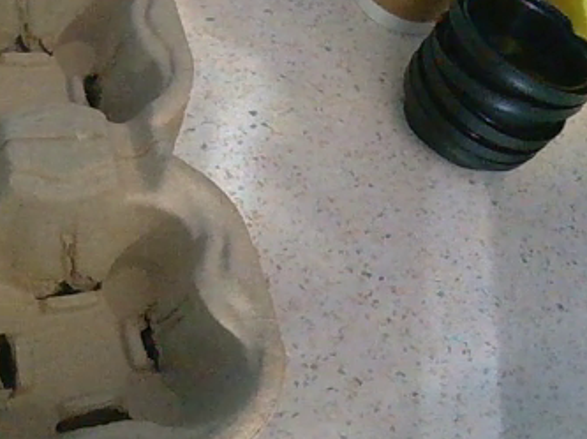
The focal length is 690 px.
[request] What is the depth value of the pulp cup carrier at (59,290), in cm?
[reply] ~23.3 centimetres.
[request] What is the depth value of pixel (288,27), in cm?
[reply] ~41.5 centimetres.
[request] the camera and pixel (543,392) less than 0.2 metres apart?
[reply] No.
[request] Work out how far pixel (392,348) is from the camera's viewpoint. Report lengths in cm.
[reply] ~31.4 centimetres.
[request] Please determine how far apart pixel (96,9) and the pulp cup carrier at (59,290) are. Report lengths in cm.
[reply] ~11.8 centimetres.
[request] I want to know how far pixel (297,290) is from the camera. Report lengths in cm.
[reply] ~31.5 centimetres.
